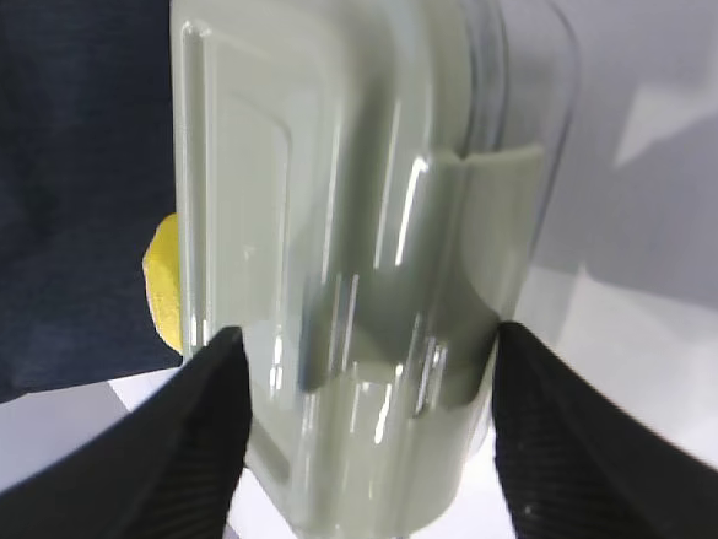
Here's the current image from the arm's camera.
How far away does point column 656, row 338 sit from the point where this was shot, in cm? 13.0 cm
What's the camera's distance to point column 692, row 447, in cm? 13.0 cm
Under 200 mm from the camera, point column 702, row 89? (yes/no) yes
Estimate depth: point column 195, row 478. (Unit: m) 0.089 m
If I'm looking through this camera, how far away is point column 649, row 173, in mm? 121 mm
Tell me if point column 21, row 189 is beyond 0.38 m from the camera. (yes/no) no
